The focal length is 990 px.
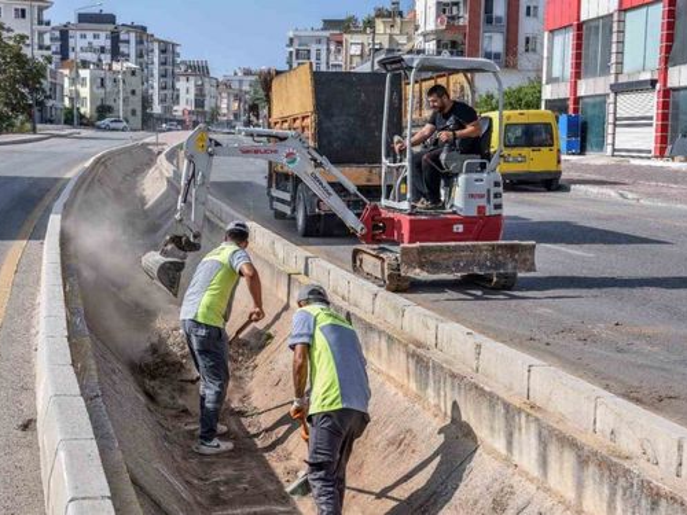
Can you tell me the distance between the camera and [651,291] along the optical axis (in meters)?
10.8

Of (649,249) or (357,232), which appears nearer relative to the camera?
(357,232)

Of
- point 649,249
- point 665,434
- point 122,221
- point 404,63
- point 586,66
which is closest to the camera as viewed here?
point 665,434

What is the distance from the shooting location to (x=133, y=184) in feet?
99.0

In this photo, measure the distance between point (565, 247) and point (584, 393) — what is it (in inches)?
371

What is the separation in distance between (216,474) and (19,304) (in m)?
3.12

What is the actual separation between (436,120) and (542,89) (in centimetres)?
4480

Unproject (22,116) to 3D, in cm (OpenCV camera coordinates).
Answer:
(-2409, -1063, 7465)

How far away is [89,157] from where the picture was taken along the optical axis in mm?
38893

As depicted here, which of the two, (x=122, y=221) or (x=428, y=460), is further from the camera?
(x=122, y=221)

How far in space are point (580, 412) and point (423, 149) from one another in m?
5.87

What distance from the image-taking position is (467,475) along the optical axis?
20.7ft

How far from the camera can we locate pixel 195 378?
11.1 meters

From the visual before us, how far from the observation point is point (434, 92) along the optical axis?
414 inches

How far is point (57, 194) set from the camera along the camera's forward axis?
22272 mm

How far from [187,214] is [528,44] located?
64.0 metres

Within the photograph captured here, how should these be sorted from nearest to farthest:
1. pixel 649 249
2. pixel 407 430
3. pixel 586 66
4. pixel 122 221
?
pixel 407 430, pixel 649 249, pixel 122 221, pixel 586 66

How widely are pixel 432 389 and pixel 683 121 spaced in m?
34.8

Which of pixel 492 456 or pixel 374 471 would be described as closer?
pixel 492 456

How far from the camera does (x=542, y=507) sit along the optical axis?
549 centimetres

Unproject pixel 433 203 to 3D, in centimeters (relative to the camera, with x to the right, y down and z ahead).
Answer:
(101, -60, 1114)

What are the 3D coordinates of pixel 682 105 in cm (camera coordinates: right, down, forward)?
(1323, -596, 3886)

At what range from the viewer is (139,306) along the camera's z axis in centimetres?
1371
